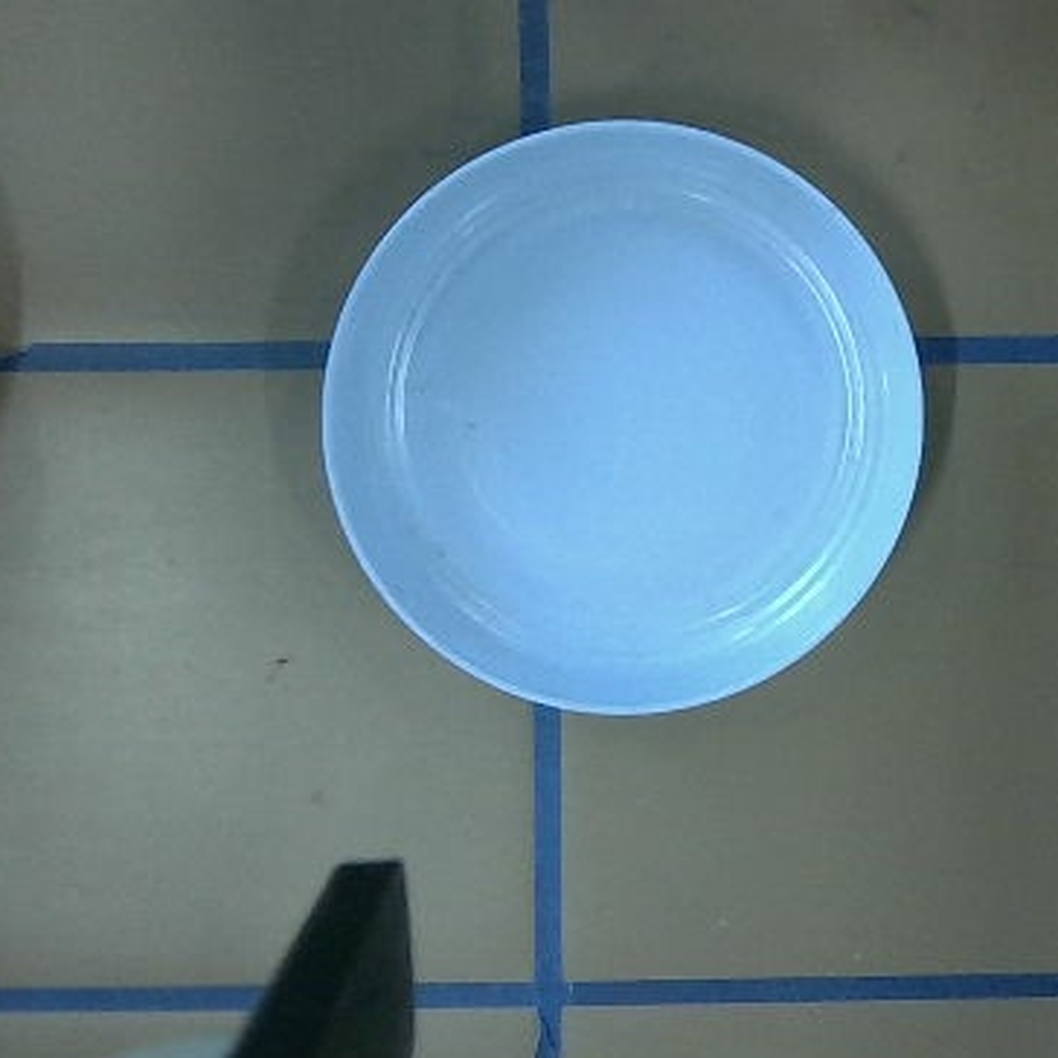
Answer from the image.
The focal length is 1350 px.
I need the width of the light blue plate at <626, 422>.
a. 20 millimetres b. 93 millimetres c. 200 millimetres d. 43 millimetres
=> c
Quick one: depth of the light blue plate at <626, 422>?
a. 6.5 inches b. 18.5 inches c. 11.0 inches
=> b
